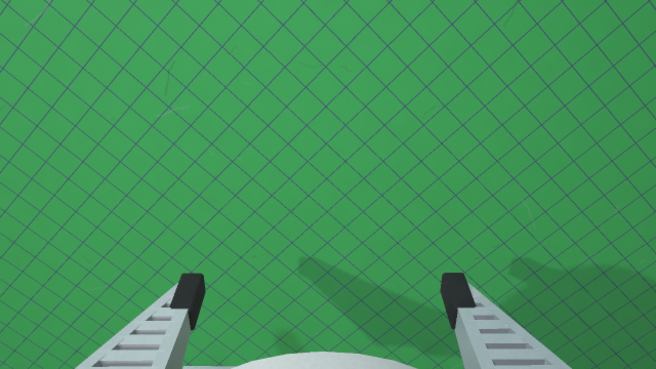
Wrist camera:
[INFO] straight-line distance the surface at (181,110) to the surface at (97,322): 0.094 metres
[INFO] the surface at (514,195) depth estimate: 0.180 metres
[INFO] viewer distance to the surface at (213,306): 0.201 metres
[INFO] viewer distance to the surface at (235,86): 0.166 metres
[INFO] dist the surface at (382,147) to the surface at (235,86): 0.050 metres
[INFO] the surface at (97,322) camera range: 0.205 metres
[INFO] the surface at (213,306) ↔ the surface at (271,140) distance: 0.071 metres
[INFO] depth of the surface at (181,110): 0.169 metres
